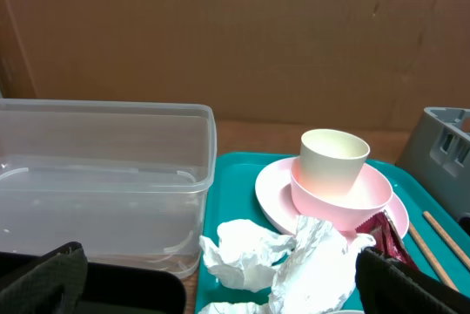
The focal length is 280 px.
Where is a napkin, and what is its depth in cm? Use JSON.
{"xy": [292, 262], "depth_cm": 20.1}
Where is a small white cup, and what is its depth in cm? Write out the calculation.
Position in the image: (334, 161)
Edge pixels: (299, 157), (361, 166)
Span in the image = √((361 − 299)² + (166 − 157)²) = 63 px
Real span ≈ 6.6 cm
Depth = focal length × real span / span in the image = 280 × 6.6 / 63 = 29.3 cm
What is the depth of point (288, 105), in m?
0.593
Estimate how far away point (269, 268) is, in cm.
22.8
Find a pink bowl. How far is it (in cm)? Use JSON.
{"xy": [365, 194], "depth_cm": 35.2}
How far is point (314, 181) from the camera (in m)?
0.322
